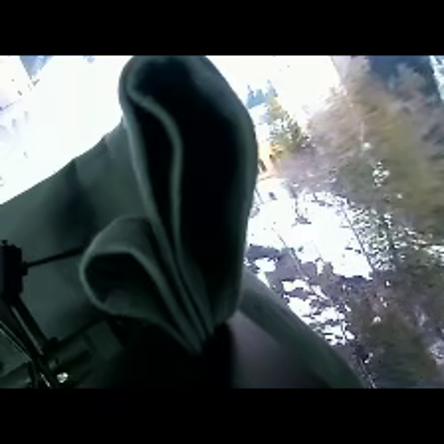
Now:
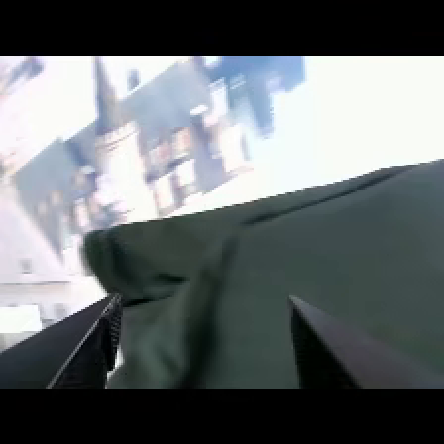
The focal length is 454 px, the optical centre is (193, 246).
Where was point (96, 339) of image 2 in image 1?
on the gripper
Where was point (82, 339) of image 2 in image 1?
on the gripper
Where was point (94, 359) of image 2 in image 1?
on the gripper
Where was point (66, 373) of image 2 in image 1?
on the gripper
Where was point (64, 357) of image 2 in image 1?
on the gripper
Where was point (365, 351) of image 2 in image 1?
on the gripper
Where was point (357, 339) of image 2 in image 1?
on the gripper
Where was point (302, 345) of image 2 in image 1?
on the gripper
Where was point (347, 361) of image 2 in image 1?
on the gripper
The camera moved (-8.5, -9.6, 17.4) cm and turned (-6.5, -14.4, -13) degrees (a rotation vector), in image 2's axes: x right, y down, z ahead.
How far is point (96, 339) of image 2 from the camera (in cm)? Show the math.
Match in image 1: it moves with the camera, so can't triangulate
Depth ≈ 16.8 cm
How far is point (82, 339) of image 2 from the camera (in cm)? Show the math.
Match in image 1: it moves with the camera, so can't triangulate
Depth ≈ 15.8 cm
